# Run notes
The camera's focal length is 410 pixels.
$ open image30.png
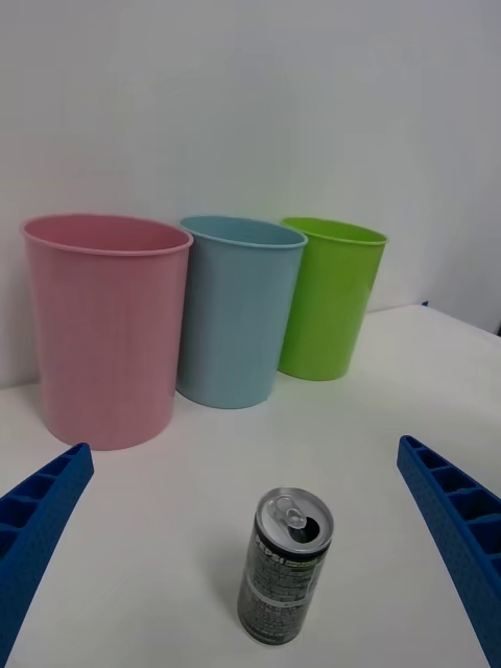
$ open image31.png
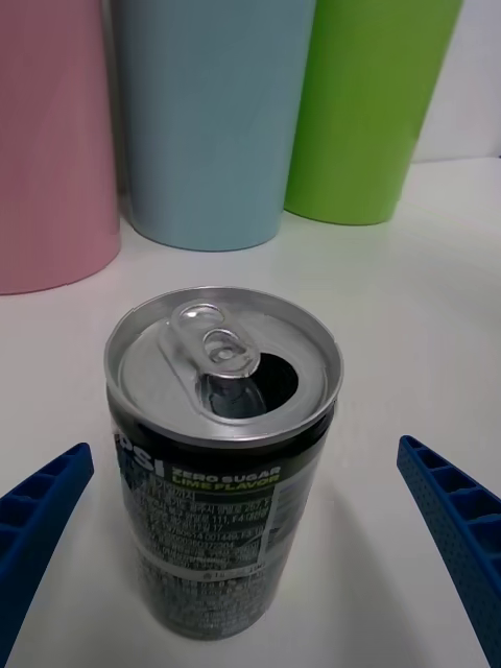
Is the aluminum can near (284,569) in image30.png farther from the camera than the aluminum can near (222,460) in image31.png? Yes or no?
yes

